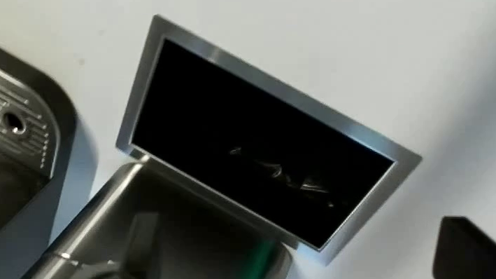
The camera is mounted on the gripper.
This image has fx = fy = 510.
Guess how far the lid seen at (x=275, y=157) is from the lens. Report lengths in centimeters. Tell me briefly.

From the viewpoint of this photo, the lid seen at (x=275, y=157) is 54.1 centimeters away.

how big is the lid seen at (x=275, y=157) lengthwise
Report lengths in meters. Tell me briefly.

Lengthwise, the lid seen at (x=275, y=157) comes in at around 0.288 meters.

